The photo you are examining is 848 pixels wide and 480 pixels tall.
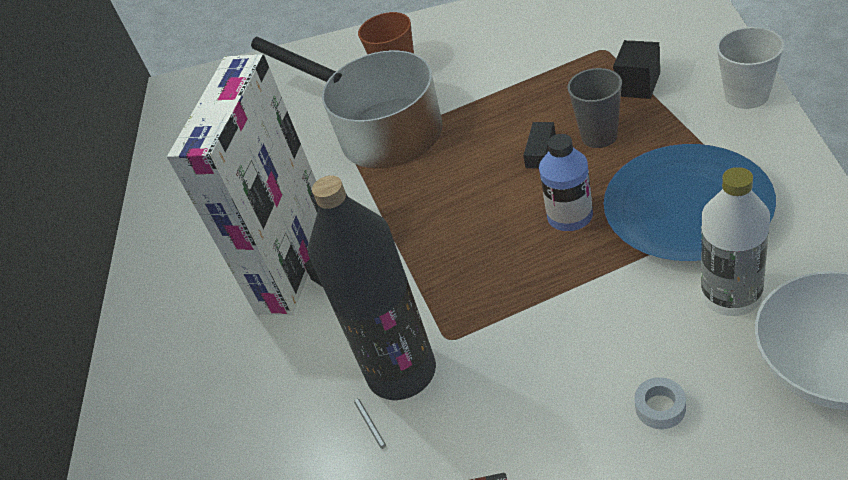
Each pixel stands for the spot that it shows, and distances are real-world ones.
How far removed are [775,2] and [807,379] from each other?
2.17 meters

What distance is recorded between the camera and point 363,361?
1004 mm

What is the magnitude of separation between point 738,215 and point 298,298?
574mm

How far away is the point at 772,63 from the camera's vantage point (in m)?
1.20

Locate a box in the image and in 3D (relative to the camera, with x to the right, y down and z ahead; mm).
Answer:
(250, 182), at (-208, -69, 1060)

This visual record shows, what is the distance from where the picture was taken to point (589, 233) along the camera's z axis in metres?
1.16

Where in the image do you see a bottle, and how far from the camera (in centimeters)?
(734, 246), 94.3 centimeters

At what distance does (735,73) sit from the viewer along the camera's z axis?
1.21 metres

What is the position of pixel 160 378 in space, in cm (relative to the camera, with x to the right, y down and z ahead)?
(-34.3, 18.0, 115.0)

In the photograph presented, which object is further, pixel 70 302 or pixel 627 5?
pixel 627 5

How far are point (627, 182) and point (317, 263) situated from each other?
493mm

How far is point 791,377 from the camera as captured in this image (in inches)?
37.24

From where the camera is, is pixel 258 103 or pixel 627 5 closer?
pixel 258 103

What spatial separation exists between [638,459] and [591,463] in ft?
0.16

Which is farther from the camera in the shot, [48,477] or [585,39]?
[585,39]

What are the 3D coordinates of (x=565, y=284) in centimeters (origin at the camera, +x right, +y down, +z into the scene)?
(17.8, 5.6, 111.2)

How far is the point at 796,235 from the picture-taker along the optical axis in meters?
1.09

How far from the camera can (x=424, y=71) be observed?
4.466 feet

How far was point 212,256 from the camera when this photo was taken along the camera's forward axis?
128.8 centimetres
